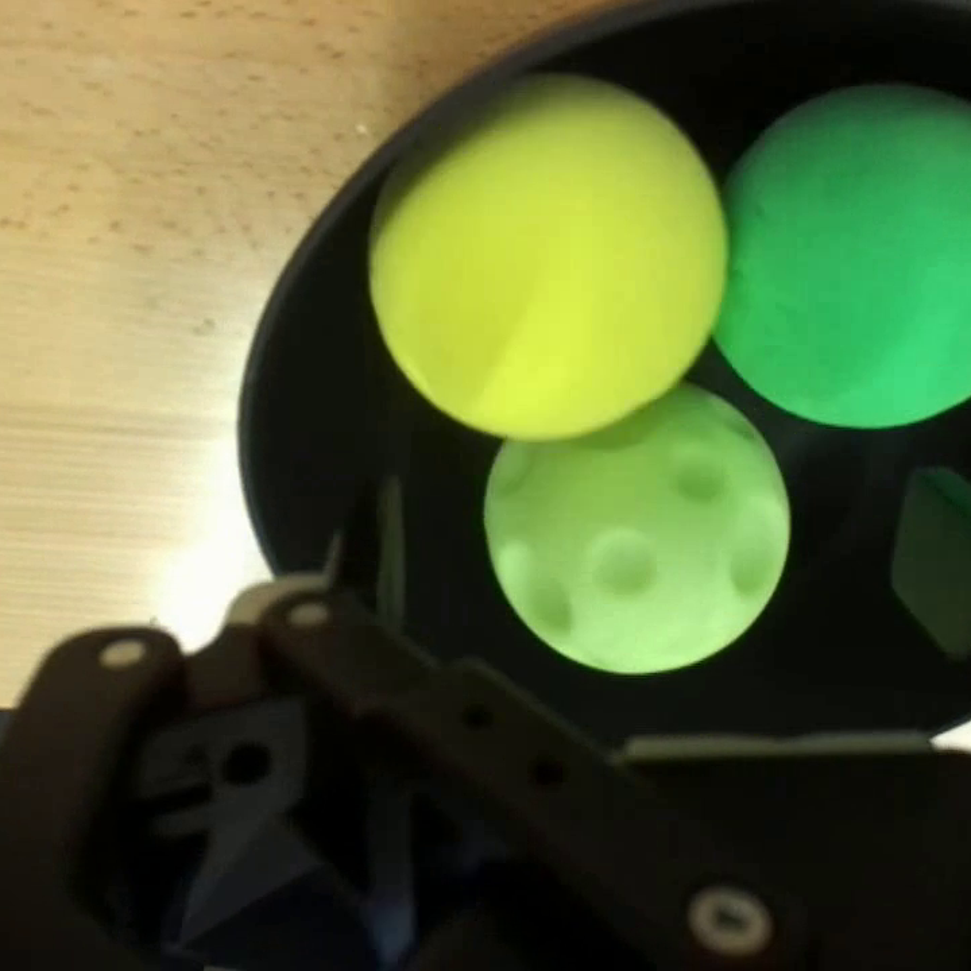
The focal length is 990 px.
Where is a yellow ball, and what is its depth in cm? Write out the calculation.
Location: (550, 227)
Edge pixels: (457, 128), (647, 402)
Size in the image = √((647 - 457)² + (402 - 128)²) = 333 px
Actual size ≈ 6.1 cm
Depth = focal length · actual size / size in the image = 990 · 6.1 / 333 = 18.1 cm
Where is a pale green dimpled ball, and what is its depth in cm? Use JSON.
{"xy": [634, 514], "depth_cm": 20.3}
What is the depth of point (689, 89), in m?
0.20
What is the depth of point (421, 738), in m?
0.09
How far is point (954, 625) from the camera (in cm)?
14.9
